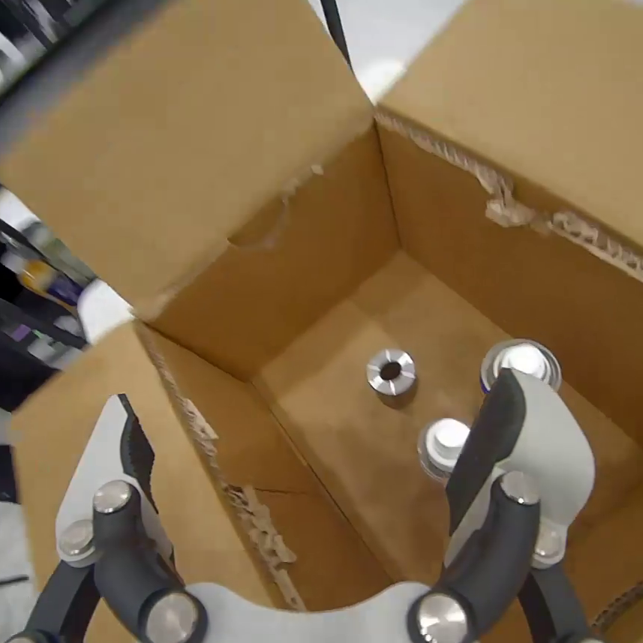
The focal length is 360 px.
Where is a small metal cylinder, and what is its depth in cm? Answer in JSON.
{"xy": [390, 373], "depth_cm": 30.8}
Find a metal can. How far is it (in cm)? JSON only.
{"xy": [527, 356], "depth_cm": 20.9}
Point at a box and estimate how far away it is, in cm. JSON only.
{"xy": [584, 175], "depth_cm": 18.1}
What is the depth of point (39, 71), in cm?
61.9
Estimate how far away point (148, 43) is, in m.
0.218
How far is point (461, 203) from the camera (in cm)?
24.0
